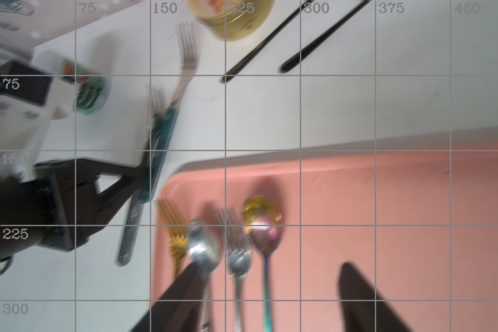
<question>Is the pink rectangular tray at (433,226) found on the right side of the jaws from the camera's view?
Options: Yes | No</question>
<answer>Yes</answer>
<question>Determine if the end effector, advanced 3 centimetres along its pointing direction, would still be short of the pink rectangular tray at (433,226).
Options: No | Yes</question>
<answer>Yes</answer>
